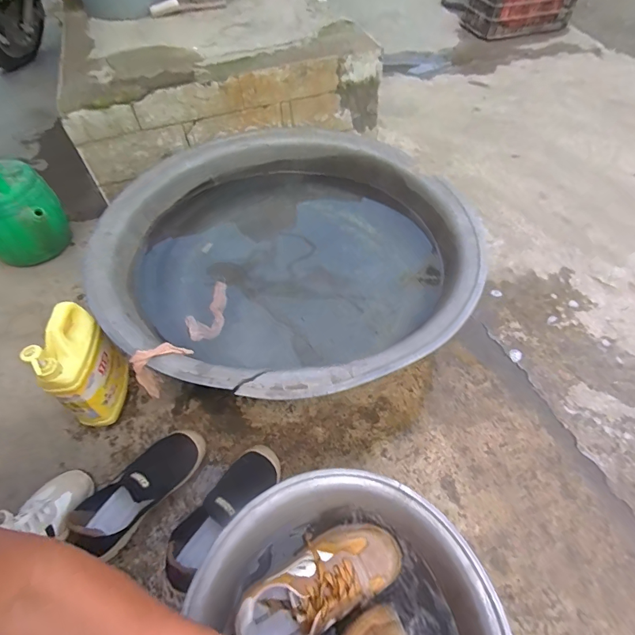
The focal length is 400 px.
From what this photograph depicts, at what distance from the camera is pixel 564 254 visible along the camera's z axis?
3.486 ft

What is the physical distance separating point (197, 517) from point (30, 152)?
1.644 m

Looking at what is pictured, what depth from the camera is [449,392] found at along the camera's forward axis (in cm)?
84.3

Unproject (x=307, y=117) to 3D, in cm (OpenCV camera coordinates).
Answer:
(-2.7, -53.1, 105.5)

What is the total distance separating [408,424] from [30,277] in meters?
1.037

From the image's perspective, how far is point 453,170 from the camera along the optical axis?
1.288 meters

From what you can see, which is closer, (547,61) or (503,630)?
(503,630)

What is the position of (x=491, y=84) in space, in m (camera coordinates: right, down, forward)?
(0.714, -0.959, 1.641)

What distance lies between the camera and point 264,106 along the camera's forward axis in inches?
39.50

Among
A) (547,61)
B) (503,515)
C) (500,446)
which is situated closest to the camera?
(503,515)

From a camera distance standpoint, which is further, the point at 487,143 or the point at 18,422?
the point at 487,143

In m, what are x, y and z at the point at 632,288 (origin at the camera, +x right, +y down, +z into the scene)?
(0.777, -0.070, 0.992)

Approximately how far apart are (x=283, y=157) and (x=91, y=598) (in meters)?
0.952

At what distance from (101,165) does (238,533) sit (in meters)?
0.940

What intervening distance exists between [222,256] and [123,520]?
60.0 cm

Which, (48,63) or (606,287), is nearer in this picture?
(606,287)

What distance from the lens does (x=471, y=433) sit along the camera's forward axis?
788 mm

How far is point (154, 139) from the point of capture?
997 mm

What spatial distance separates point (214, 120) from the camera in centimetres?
99.7

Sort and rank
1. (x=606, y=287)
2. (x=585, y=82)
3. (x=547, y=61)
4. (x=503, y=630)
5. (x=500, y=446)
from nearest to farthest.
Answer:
(x=503, y=630)
(x=500, y=446)
(x=606, y=287)
(x=585, y=82)
(x=547, y=61)

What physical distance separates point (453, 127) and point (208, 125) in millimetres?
907

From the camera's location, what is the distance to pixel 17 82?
1.894 meters

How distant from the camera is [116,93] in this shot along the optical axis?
933 mm
